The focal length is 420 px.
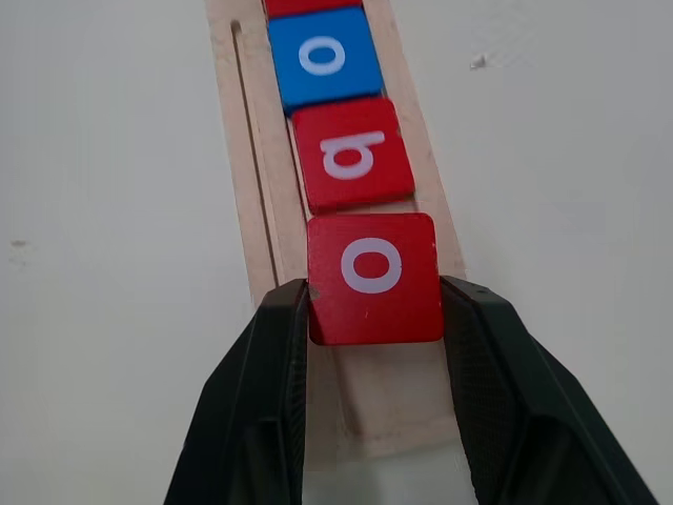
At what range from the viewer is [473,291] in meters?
0.09

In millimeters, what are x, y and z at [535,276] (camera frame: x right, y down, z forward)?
(61, 7, 123)

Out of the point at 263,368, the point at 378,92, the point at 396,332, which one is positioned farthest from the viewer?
the point at 378,92

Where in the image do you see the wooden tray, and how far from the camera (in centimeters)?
[244,157], 12.2 centimeters

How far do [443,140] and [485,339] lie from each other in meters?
0.08

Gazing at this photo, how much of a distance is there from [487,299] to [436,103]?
78 millimetres

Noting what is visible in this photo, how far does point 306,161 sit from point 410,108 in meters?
0.04

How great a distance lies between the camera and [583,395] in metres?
0.06

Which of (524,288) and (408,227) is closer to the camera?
(408,227)

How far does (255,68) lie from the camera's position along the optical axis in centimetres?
12.7

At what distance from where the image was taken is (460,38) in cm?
13.9

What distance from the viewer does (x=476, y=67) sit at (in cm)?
13.7

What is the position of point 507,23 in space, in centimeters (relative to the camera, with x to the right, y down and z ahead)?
(6.1, -7.9, 14.2)

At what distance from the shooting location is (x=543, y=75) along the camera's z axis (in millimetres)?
138

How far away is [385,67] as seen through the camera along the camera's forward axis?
0.13m

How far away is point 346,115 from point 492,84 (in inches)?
2.22

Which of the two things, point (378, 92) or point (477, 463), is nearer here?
point (477, 463)

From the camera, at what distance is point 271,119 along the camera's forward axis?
0.12 meters
